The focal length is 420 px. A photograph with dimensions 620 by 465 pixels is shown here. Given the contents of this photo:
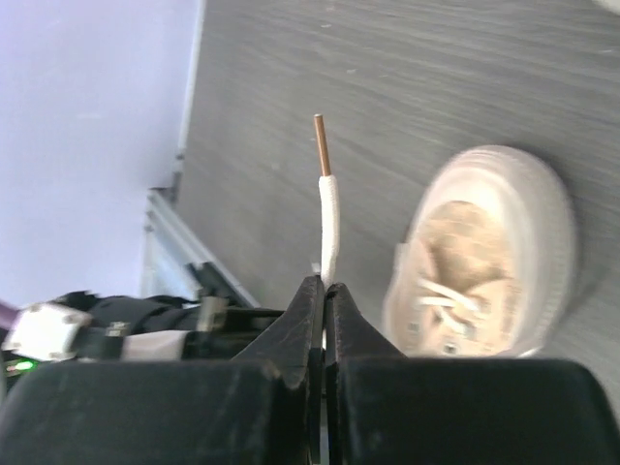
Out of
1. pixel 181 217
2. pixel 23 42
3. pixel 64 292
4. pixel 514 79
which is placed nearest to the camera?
pixel 514 79

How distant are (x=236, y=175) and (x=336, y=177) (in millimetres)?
175

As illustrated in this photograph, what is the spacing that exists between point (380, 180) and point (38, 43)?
0.462m

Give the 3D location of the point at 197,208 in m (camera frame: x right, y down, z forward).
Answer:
(-0.160, -0.034, 0.611)

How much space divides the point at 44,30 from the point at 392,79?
445mm

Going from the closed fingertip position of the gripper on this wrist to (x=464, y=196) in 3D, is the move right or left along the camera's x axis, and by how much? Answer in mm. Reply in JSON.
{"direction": "right", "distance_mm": 85}

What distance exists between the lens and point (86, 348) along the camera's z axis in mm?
156

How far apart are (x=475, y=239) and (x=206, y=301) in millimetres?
158

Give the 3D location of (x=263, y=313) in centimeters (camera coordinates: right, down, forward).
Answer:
(-2.7, 4.8, 25.0)

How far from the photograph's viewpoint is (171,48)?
0.614m

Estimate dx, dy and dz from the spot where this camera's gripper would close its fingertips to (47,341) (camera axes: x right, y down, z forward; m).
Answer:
(-0.099, 0.019, 0.004)

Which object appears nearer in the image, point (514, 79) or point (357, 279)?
point (514, 79)

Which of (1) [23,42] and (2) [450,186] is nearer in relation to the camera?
(2) [450,186]

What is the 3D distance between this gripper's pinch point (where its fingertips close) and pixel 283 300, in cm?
33.0

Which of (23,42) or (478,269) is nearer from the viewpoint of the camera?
(478,269)

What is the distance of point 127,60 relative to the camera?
59.1 centimetres

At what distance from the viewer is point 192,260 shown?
0.632 metres

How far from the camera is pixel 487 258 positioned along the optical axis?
24.1 cm

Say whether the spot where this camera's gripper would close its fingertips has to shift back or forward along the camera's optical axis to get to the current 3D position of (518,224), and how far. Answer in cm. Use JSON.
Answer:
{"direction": "forward", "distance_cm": 7.0}

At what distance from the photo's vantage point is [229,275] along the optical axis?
56.0cm

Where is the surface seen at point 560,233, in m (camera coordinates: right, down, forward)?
(0.139, 0.001, 0.223)

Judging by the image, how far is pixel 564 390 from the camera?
32 millimetres

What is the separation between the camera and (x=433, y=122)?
307mm

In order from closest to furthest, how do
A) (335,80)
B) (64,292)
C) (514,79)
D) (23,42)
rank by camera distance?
(514,79)
(335,80)
(23,42)
(64,292)

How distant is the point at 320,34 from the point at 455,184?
225 millimetres

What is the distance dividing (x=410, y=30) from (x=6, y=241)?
2.030 feet

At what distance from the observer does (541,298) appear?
22.9cm
